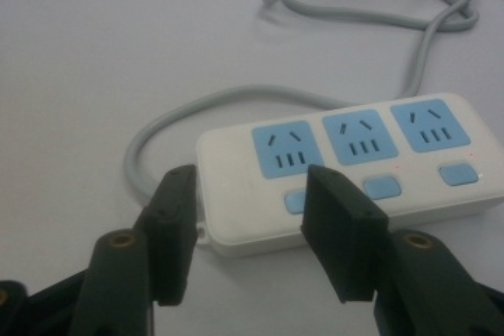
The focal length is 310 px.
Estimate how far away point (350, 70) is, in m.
0.236
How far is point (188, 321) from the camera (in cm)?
15.7
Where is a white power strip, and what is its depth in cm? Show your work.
Position in the image: (415, 147)
Opposite edges: (204, 196), (501, 148)
Size in pixels = √((501 − 204)² + (196 − 148)²) = 301 px
Real size ≈ 16.2 cm
Depth = focal length × real size / size in pixels = 310 × 16.2 / 301 = 16.7 cm
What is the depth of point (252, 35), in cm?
26.1
